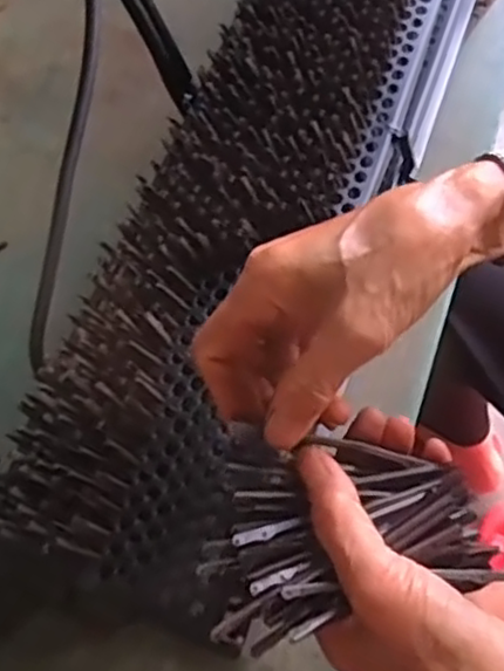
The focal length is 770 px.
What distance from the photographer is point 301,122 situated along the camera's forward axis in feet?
1.492

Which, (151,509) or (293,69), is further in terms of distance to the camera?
(293,69)

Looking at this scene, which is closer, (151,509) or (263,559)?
(263,559)

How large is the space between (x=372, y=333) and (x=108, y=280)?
185mm

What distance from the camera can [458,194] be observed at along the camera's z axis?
315 mm

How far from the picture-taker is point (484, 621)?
0.969ft

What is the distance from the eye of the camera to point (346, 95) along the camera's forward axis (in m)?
0.459

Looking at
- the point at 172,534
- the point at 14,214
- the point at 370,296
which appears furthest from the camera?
the point at 14,214

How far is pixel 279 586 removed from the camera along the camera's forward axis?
324 mm

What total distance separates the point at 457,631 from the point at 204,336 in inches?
5.87

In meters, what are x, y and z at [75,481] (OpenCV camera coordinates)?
(-0.086, 0.071, 0.396)

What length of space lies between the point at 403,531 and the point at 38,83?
496 mm

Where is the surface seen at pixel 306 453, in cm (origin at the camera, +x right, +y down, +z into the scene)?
(2.4, 5.0, 33.9)

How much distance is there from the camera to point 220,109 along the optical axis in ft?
1.551

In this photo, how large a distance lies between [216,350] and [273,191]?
0.451 ft

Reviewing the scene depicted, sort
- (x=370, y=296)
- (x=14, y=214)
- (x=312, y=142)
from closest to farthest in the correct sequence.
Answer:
1. (x=370, y=296)
2. (x=312, y=142)
3. (x=14, y=214)

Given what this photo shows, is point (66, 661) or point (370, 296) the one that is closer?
point (370, 296)

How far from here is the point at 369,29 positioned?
0.483 m

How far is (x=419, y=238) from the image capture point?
30.7 centimetres

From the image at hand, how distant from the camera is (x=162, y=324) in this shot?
43.4 cm

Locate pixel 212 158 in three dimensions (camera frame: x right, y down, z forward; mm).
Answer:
(-24, -107, 456)

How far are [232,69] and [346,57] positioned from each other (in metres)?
0.074

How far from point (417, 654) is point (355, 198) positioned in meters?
0.252
